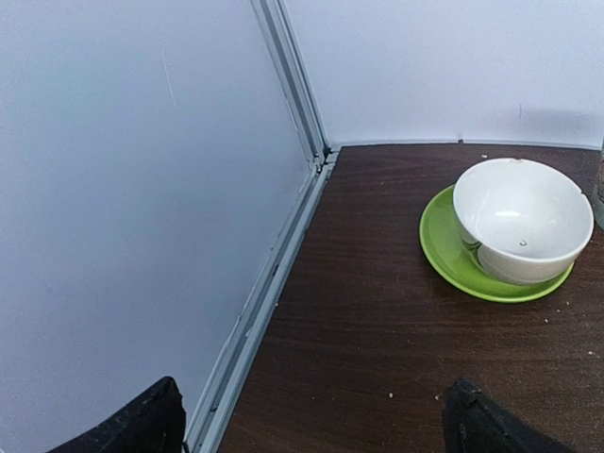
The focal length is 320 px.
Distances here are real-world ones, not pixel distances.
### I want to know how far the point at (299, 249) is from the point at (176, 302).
5.5 inches

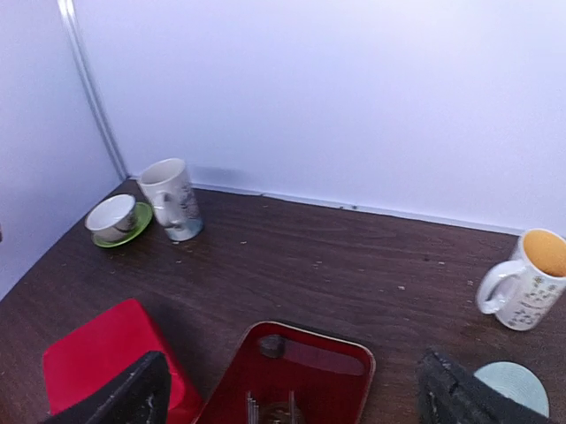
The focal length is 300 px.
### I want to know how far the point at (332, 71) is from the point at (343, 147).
5.5 inches

